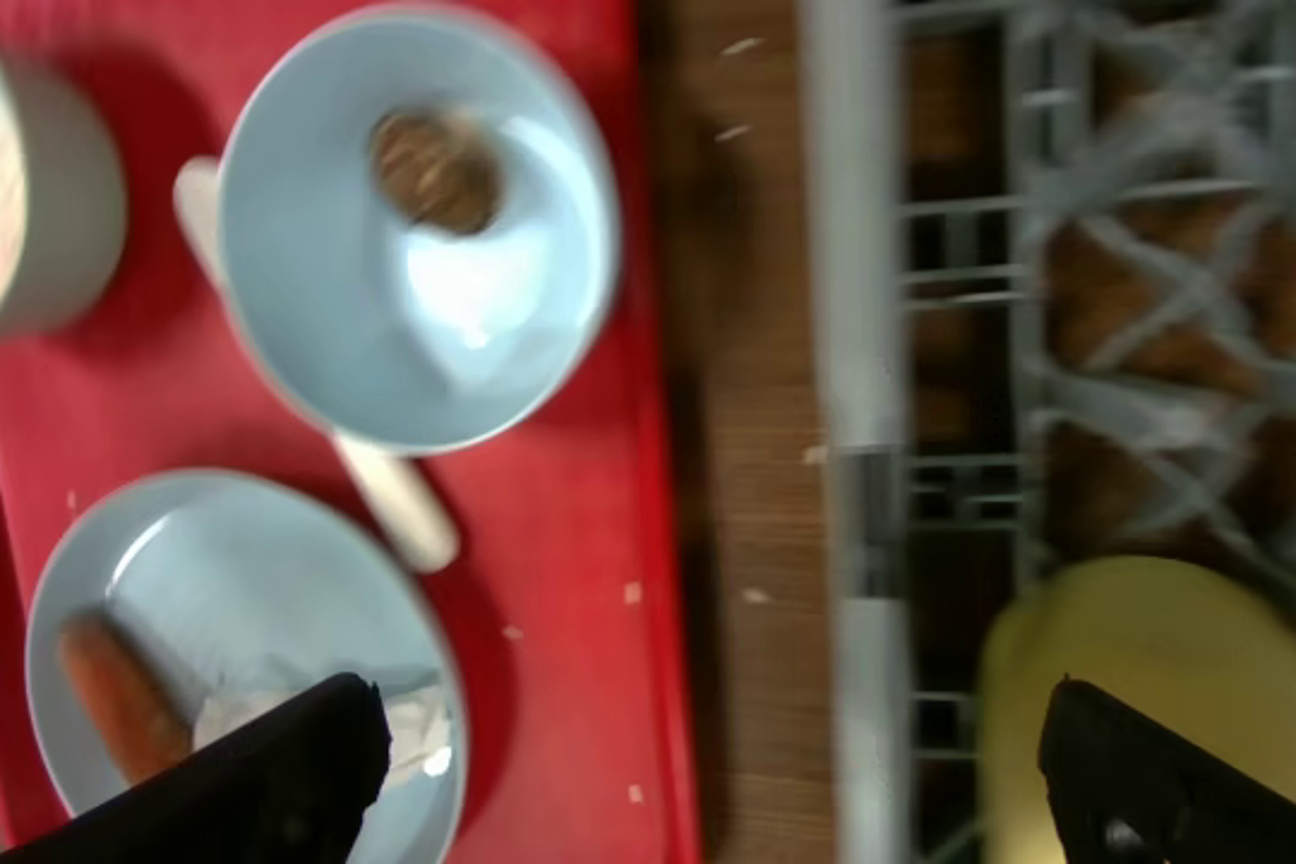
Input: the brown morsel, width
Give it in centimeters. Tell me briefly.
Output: 3.5cm wide.
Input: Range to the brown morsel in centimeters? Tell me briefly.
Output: Roughly 22.5cm from the viewpoint.
